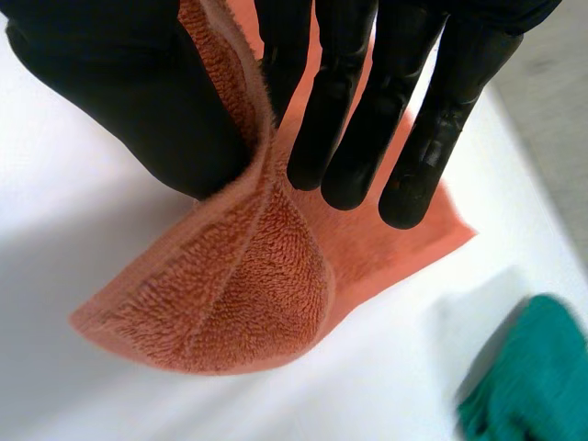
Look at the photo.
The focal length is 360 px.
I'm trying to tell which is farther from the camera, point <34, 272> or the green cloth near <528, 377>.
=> the green cloth near <528, 377>
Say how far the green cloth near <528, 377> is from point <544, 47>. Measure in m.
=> about 0.470 metres
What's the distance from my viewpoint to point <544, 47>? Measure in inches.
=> about 20.4 inches
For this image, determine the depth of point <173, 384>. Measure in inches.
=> about 7.2 inches
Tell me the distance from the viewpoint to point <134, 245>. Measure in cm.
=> about 19.4 centimetres
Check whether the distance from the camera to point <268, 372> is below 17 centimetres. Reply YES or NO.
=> NO
